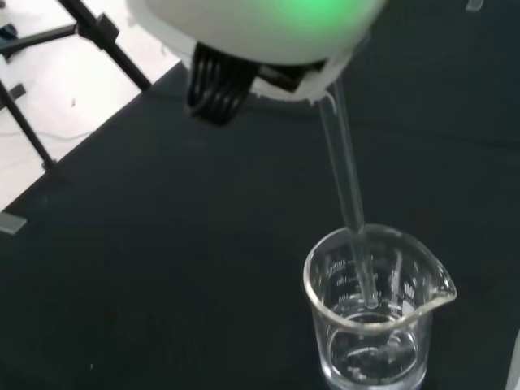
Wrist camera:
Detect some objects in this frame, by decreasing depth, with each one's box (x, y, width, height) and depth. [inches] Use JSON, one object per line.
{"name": "black metal tripod", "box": [0, 0, 151, 170], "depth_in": 23.9}
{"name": "clear glass beaker", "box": [304, 224, 153, 166], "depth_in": 9.6}

